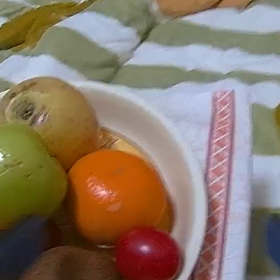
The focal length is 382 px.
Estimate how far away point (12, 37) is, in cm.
67.9
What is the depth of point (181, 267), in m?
0.180
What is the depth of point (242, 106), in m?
0.296
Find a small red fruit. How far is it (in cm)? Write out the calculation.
Location: (147, 255)
Edge pixels: (115, 258), (183, 258)
Span in pixels = 183 - 115 = 68 px
Real span ≈ 3.3 cm
Depth = focal length × real span / span in pixels = 382 × 3.3 / 68 = 18.5 cm
